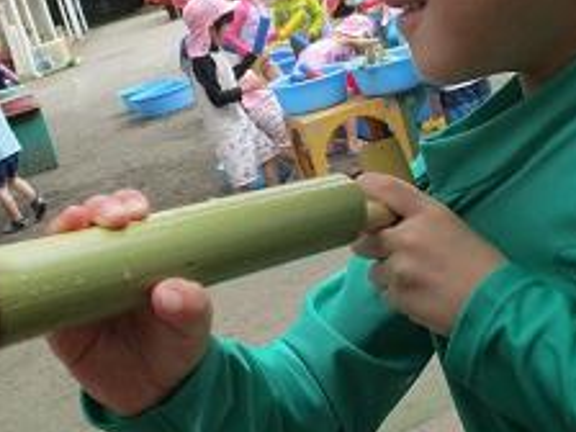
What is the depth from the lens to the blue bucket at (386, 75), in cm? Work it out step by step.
Opposite edges: (357, 88), (414, 64)
True span across the line of sight ≈ 35.6 cm
Span in the image = √((414 − 357)² + (88 − 64)²) = 62 px
Focal length ≈ 1150 px
Distance from the camera = focal length × true span / span in the image = 1150 × 35.6 / 62 = 660.3 cm
